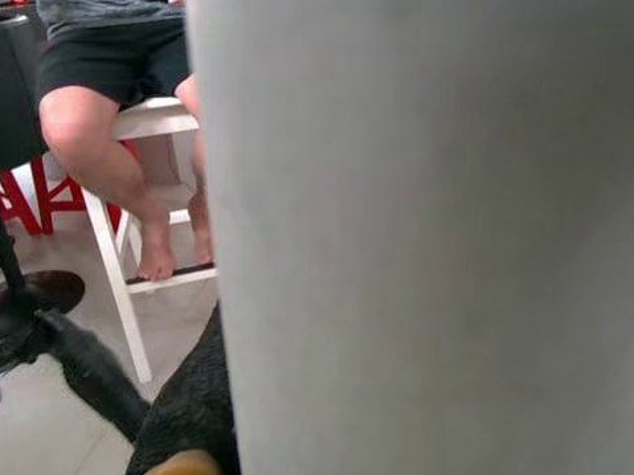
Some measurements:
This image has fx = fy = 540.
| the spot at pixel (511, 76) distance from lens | 1.6 in. |
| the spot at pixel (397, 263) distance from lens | 1.9 in. |
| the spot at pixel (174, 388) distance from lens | 2.9 in. |
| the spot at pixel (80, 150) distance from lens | 37.7 in. |
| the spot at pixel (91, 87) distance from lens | 37.8 in. |
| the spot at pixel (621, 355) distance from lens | 2.0 in. |
